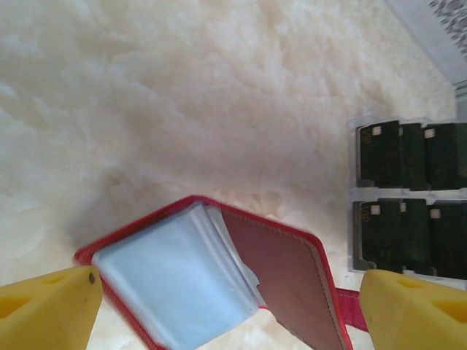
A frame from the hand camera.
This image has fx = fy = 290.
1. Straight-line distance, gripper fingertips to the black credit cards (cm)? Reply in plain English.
The gap from the gripper tips to the black credit cards is around 34.7 centimeters.
